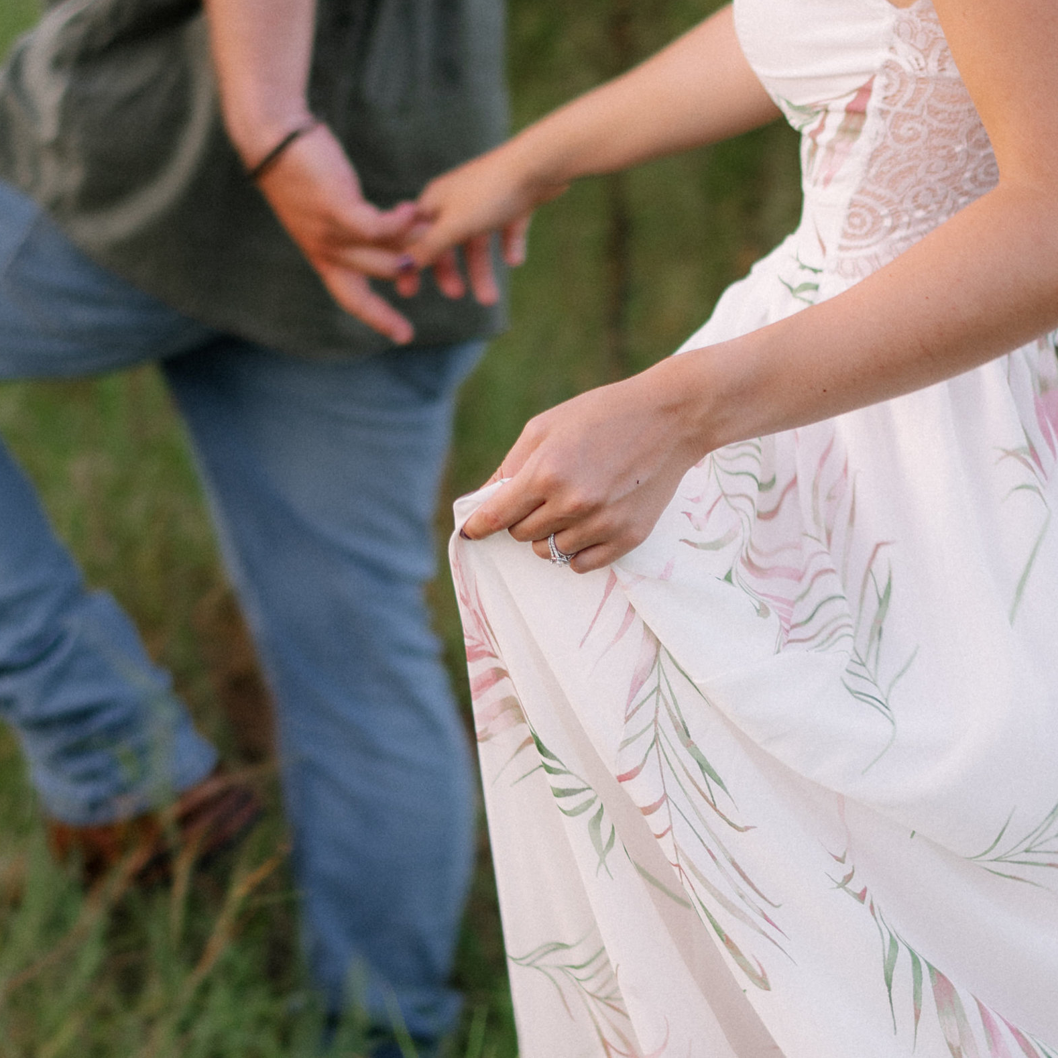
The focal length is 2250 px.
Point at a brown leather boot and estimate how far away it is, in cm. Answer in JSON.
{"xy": [161, 832], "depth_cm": 187.4}
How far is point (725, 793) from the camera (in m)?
1.247
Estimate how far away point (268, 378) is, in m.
1.760
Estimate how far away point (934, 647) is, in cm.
128.3
